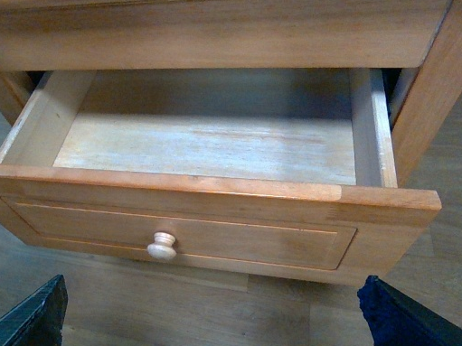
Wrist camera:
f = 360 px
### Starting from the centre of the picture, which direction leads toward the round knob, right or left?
left

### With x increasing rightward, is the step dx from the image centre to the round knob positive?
no

